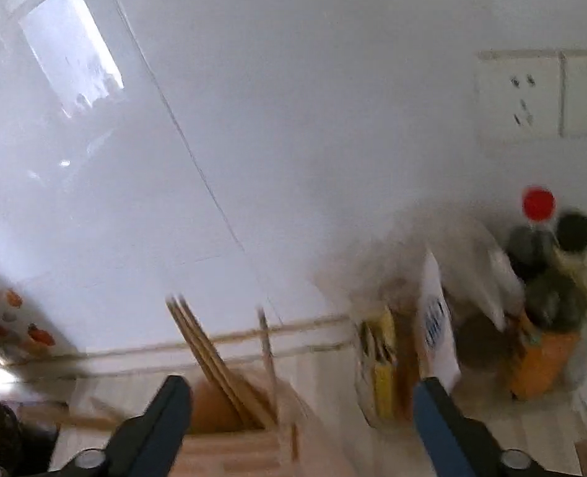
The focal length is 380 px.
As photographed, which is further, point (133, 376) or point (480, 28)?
point (133, 376)

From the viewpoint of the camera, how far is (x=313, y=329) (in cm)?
49.0

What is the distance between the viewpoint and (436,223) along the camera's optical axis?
36.4cm

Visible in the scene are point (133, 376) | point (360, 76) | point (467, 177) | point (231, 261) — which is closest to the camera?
point (360, 76)

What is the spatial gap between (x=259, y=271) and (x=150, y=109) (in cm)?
21.7

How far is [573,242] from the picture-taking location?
8.88 inches

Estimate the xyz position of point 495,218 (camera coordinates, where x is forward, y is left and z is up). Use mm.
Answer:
(368, -214, 26)

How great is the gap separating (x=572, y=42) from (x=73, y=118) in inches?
18.02

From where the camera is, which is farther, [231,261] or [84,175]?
[231,261]

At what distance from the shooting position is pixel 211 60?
11.01 inches

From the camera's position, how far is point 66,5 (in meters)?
0.24

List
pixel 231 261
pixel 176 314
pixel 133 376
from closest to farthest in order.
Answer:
pixel 176 314 → pixel 231 261 → pixel 133 376

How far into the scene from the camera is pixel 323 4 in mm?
249

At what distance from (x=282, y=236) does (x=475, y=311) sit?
8.23 inches

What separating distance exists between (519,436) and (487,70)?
0.38m

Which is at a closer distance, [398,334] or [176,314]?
[176,314]

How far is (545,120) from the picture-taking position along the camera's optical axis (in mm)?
290

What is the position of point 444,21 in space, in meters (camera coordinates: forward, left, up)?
(0.249, -0.115, 0.174)

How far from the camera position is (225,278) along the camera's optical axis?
44.2 centimetres

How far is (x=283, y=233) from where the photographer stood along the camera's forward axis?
39.5 cm

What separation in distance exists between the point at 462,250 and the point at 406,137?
130mm

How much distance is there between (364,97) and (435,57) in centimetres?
6.9

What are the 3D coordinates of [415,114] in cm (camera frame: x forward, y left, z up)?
(30.4, -10.3, 10.8)
